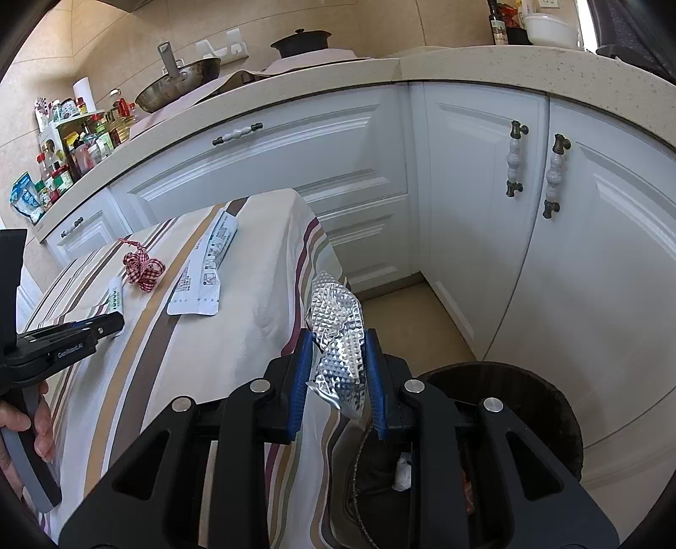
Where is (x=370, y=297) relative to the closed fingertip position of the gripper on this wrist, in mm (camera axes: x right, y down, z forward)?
(112, 52, 807)

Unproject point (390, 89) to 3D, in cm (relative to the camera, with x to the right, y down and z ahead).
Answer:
(12.2, -43.4, 49.9)

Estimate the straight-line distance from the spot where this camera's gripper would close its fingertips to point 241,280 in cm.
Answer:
11.3

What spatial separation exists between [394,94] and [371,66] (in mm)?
95

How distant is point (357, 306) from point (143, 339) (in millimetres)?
180

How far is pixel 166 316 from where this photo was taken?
7.26 inches

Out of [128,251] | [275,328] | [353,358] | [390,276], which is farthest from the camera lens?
[390,276]

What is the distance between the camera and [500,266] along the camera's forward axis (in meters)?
0.436

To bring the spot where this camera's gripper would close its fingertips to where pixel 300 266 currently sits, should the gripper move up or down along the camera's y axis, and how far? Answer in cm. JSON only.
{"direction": "up", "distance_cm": 4.3}

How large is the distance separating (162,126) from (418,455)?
0.663m

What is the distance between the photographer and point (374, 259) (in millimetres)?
827

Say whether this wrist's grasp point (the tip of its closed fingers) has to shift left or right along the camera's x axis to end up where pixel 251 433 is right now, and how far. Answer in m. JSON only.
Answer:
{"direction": "left", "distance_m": 0.024}

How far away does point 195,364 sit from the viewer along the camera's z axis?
5.64 inches

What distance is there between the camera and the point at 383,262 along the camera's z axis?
84.1 centimetres

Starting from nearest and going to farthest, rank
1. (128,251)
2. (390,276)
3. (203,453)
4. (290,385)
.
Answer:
1. (203,453)
2. (290,385)
3. (128,251)
4. (390,276)

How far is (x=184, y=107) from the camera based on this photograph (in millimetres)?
451

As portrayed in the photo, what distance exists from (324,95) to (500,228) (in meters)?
0.460

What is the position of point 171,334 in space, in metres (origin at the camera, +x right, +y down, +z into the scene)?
(-0.129, 0.048, 0.167)

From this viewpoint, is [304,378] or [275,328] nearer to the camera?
[304,378]

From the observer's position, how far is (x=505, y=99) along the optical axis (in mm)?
259

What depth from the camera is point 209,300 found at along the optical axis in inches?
6.97

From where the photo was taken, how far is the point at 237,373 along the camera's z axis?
13.7cm

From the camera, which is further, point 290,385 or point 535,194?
point 535,194

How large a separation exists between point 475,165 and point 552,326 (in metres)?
0.317

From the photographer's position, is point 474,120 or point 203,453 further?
point 474,120

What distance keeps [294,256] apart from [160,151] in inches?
19.38

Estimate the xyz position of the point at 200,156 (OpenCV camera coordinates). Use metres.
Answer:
(-0.321, -0.269, 0.501)
